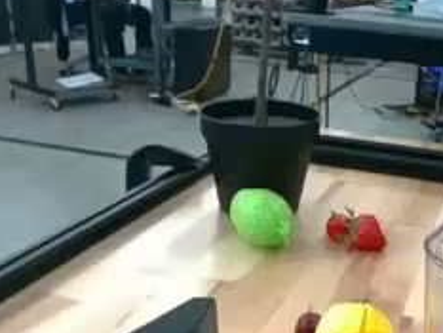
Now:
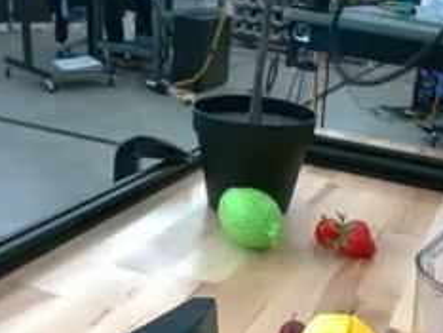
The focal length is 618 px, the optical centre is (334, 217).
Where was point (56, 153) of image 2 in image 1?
[65, 170]
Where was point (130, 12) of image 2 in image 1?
[129, 26]
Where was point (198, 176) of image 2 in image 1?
[209, 180]
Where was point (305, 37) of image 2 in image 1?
[305, 40]
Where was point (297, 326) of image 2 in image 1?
[314, 317]
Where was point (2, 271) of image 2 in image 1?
[26, 281]
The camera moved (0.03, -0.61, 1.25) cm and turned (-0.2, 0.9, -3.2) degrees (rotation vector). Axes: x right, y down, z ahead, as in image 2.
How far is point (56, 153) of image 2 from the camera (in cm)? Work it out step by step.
Same point in image 1: (65, 170)
Lens distortion: small
With the camera's turn undone = (65, 170) rotated by (0.2, -0.9, 3.2) degrees = (56, 152)
Shift in y = 152 - 153 = -1 px, too small to triangulate
Depth by eye: about 292.0 cm
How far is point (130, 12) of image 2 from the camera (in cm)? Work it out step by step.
Same point in image 1: (129, 26)
Lens distortion: small
With the camera's turn undone = (129, 26) rotated by (0.2, -0.9, 3.2) degrees = (129, 11)
Shift in x = 129 - 130 = -1 px, too small to triangulate
Depth by eye: about 436.4 cm
